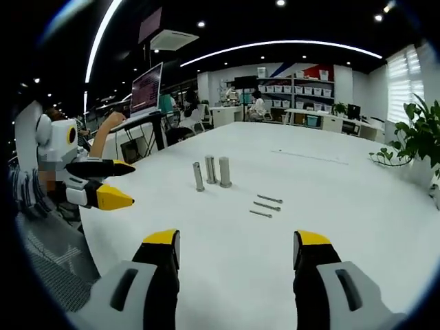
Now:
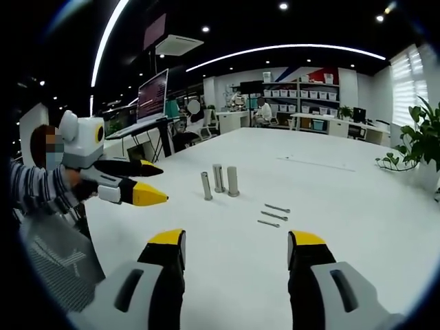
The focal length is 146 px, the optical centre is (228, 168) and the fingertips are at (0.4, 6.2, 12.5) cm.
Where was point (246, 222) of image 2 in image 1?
[238, 213]
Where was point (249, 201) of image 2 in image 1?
[242, 191]
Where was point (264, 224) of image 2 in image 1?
[256, 214]
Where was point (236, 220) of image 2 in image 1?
[228, 211]
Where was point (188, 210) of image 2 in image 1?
[179, 201]
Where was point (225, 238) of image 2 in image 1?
[217, 229]
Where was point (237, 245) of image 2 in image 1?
[229, 236]
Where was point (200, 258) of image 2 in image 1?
[193, 251]
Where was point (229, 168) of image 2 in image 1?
[222, 159]
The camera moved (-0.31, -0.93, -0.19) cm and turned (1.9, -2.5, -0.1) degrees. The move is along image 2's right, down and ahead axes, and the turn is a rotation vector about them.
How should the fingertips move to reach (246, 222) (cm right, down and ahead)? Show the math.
In image 1: (238, 213)
Lens distortion: small
Corrected for the turn = (238, 213) rotated by (-1.9, 2.5, 0.1) degrees = (244, 219)
Parallax in y = 219 - 222 = -3 px, too small to triangulate
Depth by eye ≈ 24.1 cm
Right of the camera ≈ 3.1 cm
Down from the camera ≈ 9.4 cm
Offset = (right, down, depth) - fingertips = (3.1, 9.4, 24.1) - (0.4, 6.2, 12.5) = (2.7, 3.2, 11.6) cm
If I closed now, would that point be between the fingertips? no
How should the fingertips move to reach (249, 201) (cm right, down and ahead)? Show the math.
In image 1: (242, 191)
Lens distortion: small
Corrected for the turn = (242, 191) rotated by (-1.9, 2.5, 0.1) degrees = (249, 196)
Parallax in y = 196 - 201 = -5 px, too small to triangulate
Depth by eye ≈ 29.5 cm
Right of the camera ≈ 4.4 cm
Down from the camera ≈ 6.8 cm
Offset = (right, down, depth) - fingertips = (4.4, 6.8, 29.5) - (0.4, 6.2, 12.5) = (4.0, 0.6, 17.0) cm
If I closed now, would that point be between the fingertips? no
